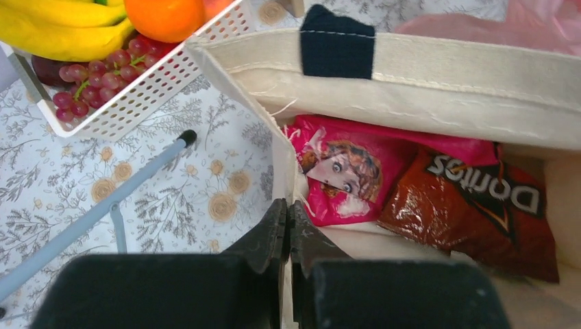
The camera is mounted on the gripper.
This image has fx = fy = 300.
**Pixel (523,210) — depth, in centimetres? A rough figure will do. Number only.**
31

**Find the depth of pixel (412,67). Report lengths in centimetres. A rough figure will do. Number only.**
18

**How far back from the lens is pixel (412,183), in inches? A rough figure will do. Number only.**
13

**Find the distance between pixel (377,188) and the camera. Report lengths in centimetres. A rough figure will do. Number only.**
34

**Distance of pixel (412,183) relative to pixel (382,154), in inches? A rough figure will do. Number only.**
2

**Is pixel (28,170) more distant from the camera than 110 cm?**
no

